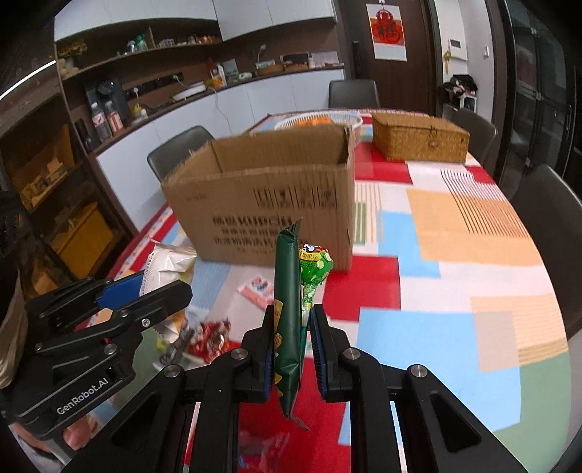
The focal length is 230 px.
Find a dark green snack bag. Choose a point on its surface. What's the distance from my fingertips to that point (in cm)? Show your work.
Where the fingertips would meet: pixel (295, 313), depth ≈ 12.9 cm
Dark green snack bag: pixel (287, 283), depth ≈ 8.7 cm
Forward = object depth - fingertip depth = 8.7 - 12.9 = -4.2 cm
Right of the fingertips ≈ -0.3 cm
Down from the fingertips ≈ -2.4 cm
Straight-line distance = √(forward² + right² + down²) = √((-4.2)² + (-0.3)² + (-2.4)²) = 4.8 cm
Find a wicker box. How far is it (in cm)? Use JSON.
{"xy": [403, 136], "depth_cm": 43.6}
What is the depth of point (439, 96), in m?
1.433
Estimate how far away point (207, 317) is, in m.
0.274
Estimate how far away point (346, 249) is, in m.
0.251
